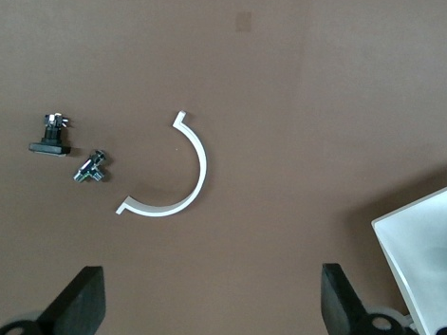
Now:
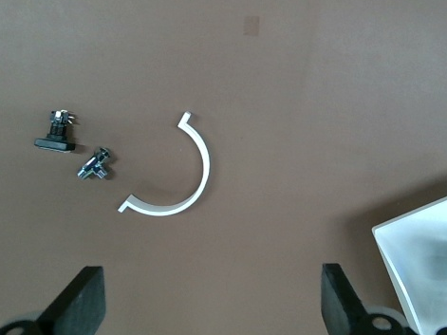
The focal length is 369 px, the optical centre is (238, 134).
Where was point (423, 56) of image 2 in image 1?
[418, 46]
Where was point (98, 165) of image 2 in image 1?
[94, 168]
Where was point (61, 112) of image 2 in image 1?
[55, 115]
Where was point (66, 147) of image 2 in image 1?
[61, 151]
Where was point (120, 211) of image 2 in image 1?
[117, 212]
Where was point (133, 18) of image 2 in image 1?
[124, 18]
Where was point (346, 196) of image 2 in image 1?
[345, 191]
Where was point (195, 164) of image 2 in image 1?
[192, 163]
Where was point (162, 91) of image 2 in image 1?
[156, 91]
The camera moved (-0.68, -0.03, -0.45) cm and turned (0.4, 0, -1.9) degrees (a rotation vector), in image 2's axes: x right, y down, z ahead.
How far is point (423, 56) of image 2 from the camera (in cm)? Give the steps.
In image 1: (418, 46)
Lens distortion: small
Without the rotation = (418, 46) rotated by (-0.4, 0, 1.9) degrees = (420, 55)
Parallax in x = 420 − 423 = -3 px, too small to triangulate
Depth ≈ 57.2 cm
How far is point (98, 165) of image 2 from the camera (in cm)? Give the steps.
In image 1: (94, 168)
Lens distortion: small
Without the rotation = (94, 168) rotated by (-0.4, 0, 1.9) degrees = (93, 166)
Parallax in x = 93 − 98 = -5 px, too small to triangulate
Depth ≈ 58.4 cm
